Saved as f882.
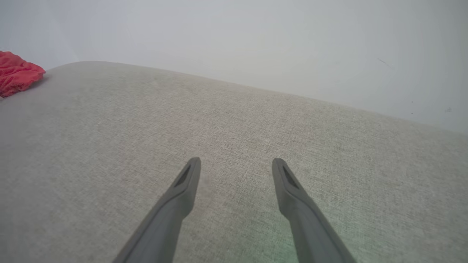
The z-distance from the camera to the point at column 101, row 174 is 5.8 in.
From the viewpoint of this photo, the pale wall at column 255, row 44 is 15.4 in away.
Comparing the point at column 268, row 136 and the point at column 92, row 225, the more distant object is the point at column 268, row 136.
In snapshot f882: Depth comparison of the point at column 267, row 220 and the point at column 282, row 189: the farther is the point at column 267, row 220.
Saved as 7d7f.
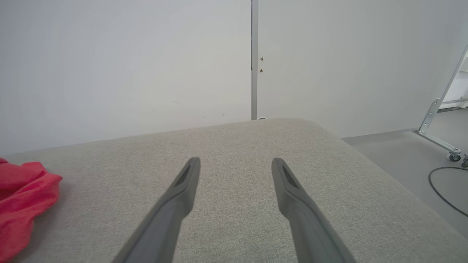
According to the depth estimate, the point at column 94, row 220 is 8.2 in from the camera.
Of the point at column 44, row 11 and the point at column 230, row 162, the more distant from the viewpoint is the point at column 44, row 11.
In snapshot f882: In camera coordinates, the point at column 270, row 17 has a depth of 13.6 in.
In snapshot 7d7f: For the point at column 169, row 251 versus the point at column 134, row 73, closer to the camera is the point at column 169, row 251.
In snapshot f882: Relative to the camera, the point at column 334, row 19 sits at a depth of 12.1 in.
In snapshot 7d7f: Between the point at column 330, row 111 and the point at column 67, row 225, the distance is 31.8 in.
